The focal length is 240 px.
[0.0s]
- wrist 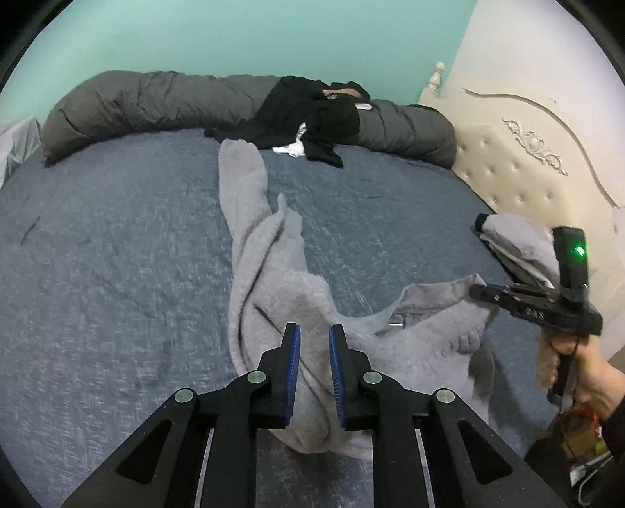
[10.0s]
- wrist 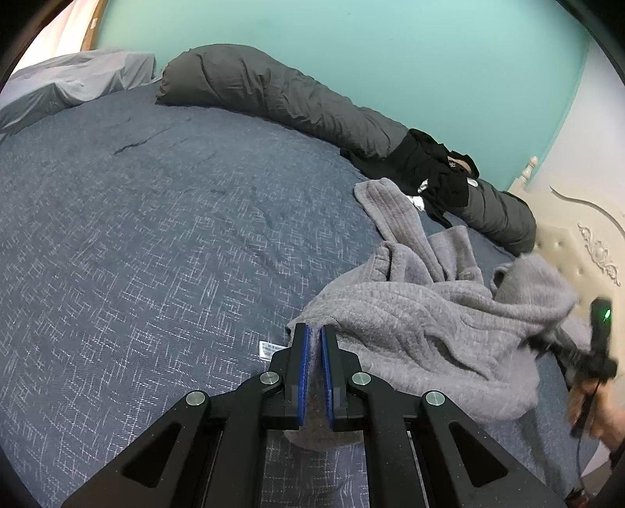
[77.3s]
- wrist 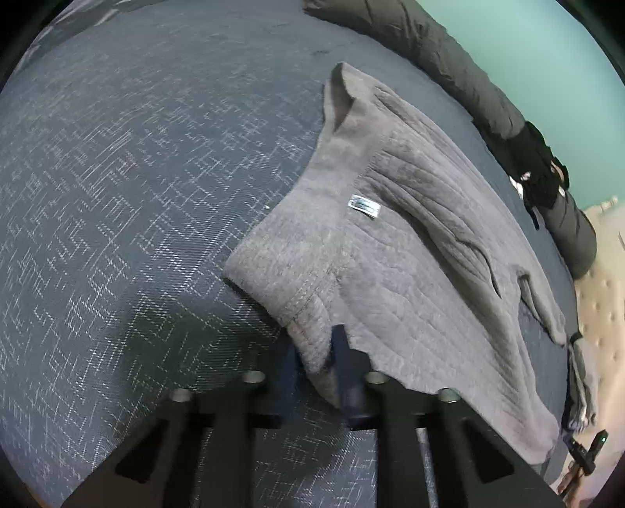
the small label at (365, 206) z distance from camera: 0.146 m
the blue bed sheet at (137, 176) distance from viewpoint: 0.106 m
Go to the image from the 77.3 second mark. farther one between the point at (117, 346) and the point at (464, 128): The point at (464, 128)
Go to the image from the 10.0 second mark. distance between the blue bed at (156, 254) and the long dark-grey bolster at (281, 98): 0.637 m
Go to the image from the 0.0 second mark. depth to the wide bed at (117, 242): 0.294 m
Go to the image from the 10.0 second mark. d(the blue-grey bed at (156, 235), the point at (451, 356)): 0.276 m
